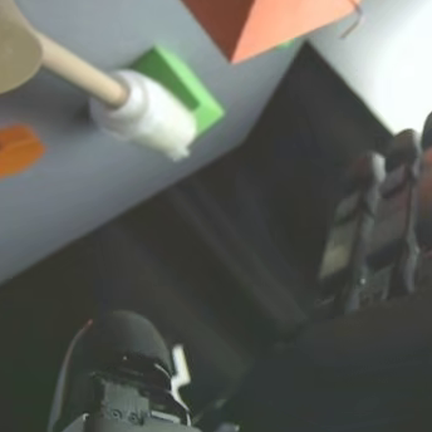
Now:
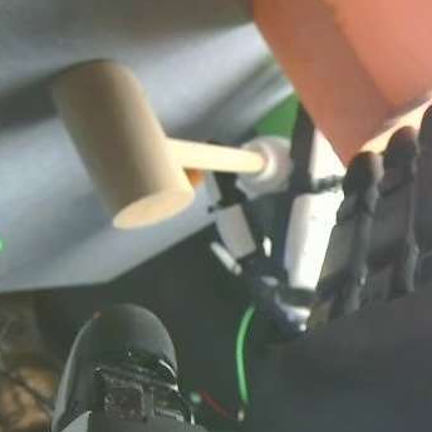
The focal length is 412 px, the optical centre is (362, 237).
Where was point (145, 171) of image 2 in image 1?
out of view
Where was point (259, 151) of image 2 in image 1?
[120, 80]
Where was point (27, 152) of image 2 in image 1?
out of view
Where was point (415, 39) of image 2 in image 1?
out of view
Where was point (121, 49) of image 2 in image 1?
out of view
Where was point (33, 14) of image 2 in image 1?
out of view
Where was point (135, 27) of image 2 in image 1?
out of view
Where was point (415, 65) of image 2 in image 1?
out of view
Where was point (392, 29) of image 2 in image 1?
out of view
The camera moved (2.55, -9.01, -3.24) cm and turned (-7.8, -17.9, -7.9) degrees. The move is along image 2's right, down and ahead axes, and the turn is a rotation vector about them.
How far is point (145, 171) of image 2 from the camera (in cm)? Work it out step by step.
Same point in image 1: out of view, so can't triangulate
Estimated depth ≈ 19.1 cm
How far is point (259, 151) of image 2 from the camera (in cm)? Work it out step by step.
Same point in image 1: (120, 80)
Lens distortion: small
Without the rotation = (120, 80) rotated by (7.8, 17.9, 7.9) degrees = (286, 12)
Disparity in y = 12 - 151 = -139 px
Pixels from centre = 12 - 237 = -225 px
Depth = (focal length · move down - pixels from centre · move ahead) / disparity = (412 · (-9.01) - (-225) · (-3.24)) / (-139) = (-3712.12 - 729) / (-139) = -4441.12 / (-139) = 32.0 cm
